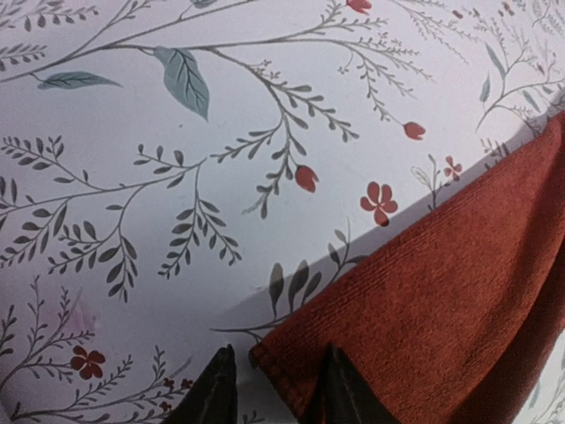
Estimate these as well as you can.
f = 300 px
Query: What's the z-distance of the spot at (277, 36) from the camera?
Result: Around 116 mm.
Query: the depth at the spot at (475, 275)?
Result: Somewhere near 109 mm.
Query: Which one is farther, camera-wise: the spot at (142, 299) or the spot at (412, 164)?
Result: The spot at (412, 164) is more distant.
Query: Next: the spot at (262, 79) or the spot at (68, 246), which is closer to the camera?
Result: It's the spot at (68, 246).
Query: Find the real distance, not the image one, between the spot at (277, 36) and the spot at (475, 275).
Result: About 134 mm.
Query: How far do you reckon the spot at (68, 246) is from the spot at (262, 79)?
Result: Best guess: 97 mm.
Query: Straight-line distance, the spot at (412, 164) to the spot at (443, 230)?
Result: About 31 mm, straight-line.
